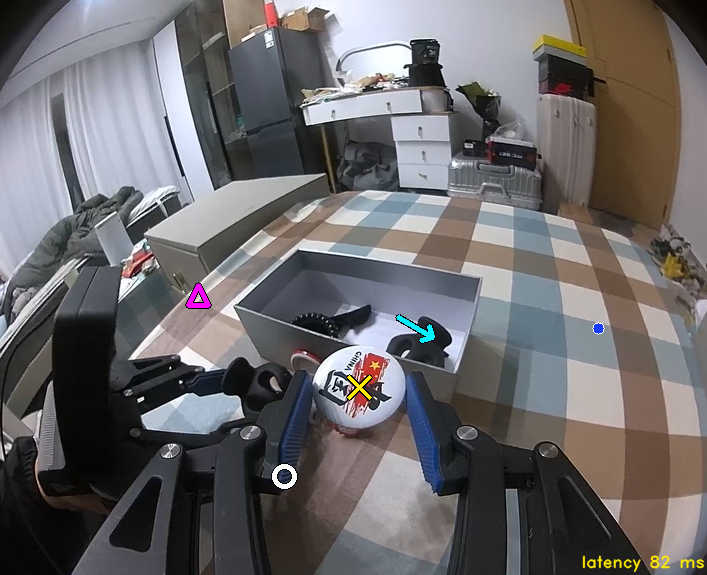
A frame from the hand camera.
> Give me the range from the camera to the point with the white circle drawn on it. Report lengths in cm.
6.3
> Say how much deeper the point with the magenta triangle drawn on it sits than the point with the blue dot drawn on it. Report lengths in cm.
15.9
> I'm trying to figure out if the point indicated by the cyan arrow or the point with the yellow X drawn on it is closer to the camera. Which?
point with the yellow X drawn on it
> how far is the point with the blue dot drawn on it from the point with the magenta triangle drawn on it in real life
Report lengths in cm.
51.5
